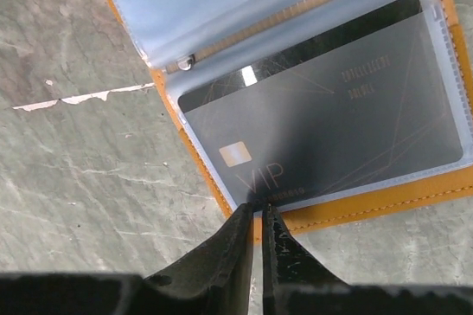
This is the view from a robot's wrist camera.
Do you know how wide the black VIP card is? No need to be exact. 0.05 m
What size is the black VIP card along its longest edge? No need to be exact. 0.08 m
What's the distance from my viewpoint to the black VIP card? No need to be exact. 0.12 m
